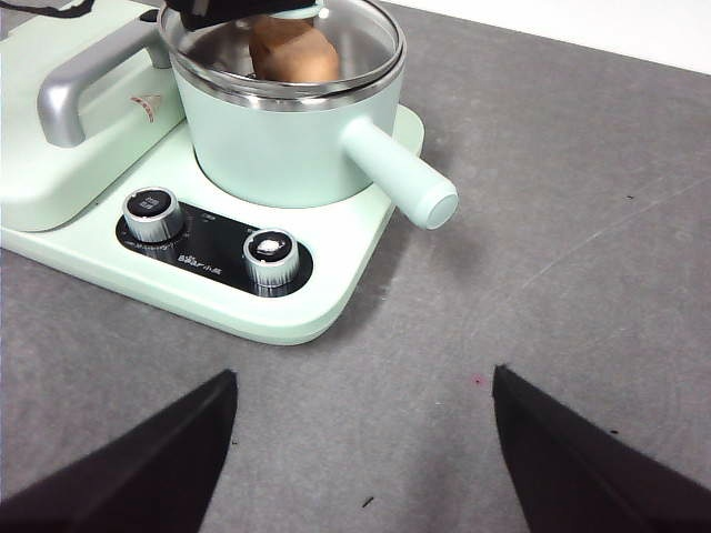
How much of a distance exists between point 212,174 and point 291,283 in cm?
10.9

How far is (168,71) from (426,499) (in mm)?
360

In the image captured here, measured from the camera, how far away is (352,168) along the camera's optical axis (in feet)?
1.13

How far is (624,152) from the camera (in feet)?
1.69

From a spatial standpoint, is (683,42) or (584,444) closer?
(584,444)

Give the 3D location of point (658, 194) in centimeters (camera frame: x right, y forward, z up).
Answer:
(27.7, 47.5, 6.6)

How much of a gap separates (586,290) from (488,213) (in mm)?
105

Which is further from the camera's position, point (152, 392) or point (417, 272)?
point (417, 272)

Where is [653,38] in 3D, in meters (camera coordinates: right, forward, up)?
(0.361, 0.626, 0.283)

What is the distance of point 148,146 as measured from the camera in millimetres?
379

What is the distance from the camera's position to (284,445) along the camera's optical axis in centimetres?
30.3

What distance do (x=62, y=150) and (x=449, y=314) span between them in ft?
0.94

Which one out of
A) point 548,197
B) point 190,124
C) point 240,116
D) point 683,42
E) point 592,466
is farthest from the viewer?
point 683,42

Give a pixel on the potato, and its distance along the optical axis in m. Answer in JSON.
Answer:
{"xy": [292, 50], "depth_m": 0.338}

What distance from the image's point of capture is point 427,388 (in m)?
0.33

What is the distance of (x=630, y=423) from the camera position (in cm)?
32.6

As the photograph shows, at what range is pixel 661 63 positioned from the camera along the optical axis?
64.1 cm

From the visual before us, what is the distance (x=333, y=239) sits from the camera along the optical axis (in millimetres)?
341

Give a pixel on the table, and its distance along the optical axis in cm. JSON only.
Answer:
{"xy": [577, 244], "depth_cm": 42.8}
